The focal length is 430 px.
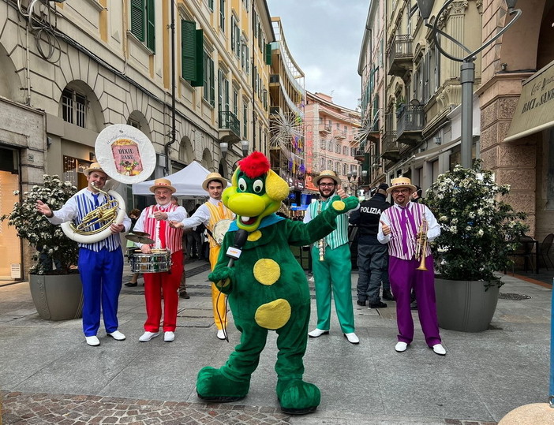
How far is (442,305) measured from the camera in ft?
16.6

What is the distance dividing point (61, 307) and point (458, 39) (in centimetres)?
1288

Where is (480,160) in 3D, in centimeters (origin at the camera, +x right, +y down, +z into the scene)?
(255, -65, 536)

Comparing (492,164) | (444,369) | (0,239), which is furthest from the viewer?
(492,164)

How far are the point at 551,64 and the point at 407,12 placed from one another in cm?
1326

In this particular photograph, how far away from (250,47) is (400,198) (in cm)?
2789

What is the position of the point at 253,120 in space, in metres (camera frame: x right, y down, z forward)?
(-1.69, -6.71, 30.98)

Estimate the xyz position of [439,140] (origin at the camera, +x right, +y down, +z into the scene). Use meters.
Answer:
(5.72, -2.53, 15.02)

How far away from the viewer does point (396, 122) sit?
2256cm

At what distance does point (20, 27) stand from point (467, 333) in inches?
347

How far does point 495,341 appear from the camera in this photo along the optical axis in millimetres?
4617

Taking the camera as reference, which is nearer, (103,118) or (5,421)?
(5,421)

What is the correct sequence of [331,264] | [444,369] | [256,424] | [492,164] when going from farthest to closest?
[492,164] > [331,264] > [444,369] > [256,424]

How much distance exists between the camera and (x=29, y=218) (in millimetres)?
5316

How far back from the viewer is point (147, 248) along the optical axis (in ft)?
14.9

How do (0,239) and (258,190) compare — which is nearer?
(258,190)

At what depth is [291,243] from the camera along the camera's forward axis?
3314mm

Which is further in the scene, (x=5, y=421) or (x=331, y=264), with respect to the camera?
(x=331, y=264)

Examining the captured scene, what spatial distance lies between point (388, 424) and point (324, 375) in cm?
91

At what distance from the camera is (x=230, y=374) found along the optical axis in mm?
3234

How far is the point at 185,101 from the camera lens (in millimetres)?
16578

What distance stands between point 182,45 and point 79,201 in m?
13.0

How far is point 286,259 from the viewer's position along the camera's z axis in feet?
10.4
